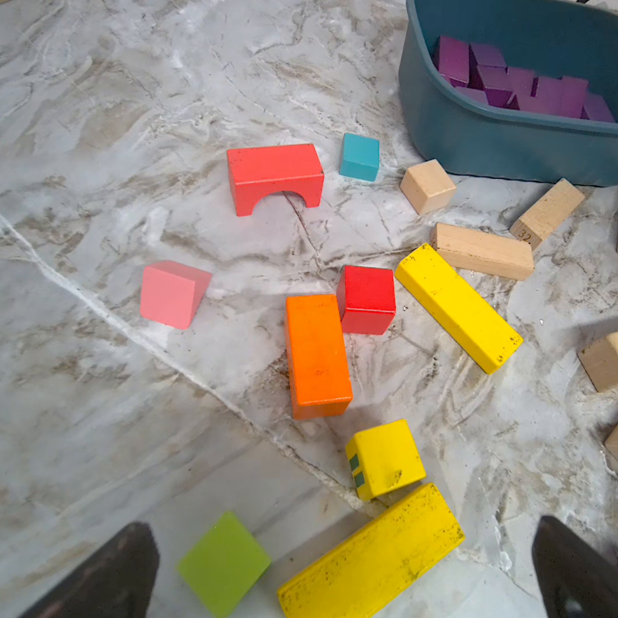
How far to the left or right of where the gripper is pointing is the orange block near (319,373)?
13 mm left
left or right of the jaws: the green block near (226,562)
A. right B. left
B
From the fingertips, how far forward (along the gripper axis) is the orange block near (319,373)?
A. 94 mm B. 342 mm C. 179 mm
A
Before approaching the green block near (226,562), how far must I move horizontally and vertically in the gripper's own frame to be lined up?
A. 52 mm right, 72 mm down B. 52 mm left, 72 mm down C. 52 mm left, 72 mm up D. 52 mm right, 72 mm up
B
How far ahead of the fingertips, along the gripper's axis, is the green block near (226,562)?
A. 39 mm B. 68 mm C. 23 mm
A
